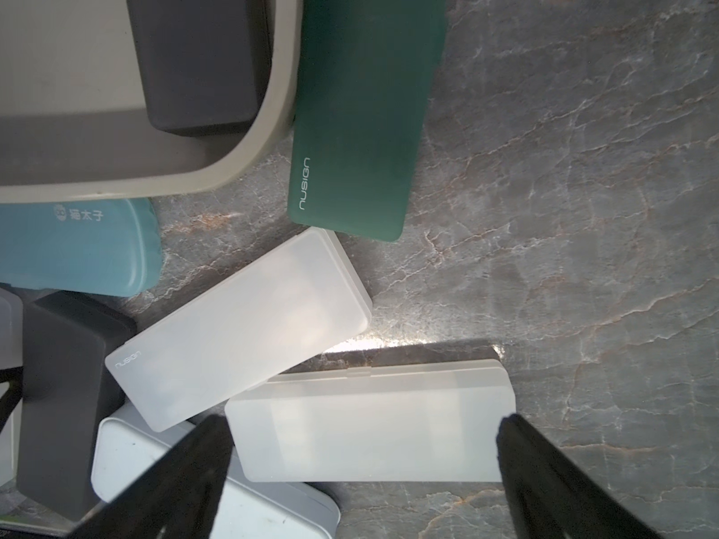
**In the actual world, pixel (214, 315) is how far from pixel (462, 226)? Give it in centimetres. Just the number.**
16.9

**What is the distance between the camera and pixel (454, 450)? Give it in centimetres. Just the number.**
20.0

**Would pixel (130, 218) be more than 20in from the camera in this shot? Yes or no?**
no

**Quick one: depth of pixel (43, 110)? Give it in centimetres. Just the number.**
20.4

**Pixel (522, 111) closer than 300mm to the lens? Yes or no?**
yes

